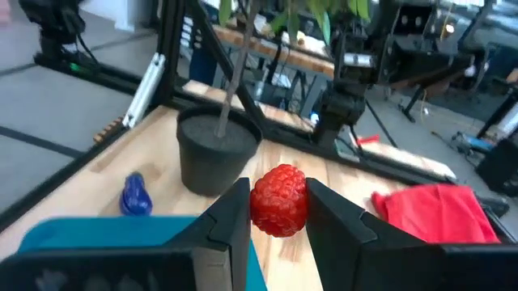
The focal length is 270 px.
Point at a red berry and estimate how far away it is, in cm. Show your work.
Location: (278, 200)
Endpoints: (279, 165), (279, 237)
Span in pixels = 237 - 165 = 72 px
Real span ≈ 2.7 cm
Depth = focal length × real span / span in pixels = 270 × 2.7 / 72 = 10.1 cm
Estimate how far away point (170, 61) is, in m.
0.510
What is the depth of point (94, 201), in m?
0.319
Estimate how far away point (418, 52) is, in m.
0.282
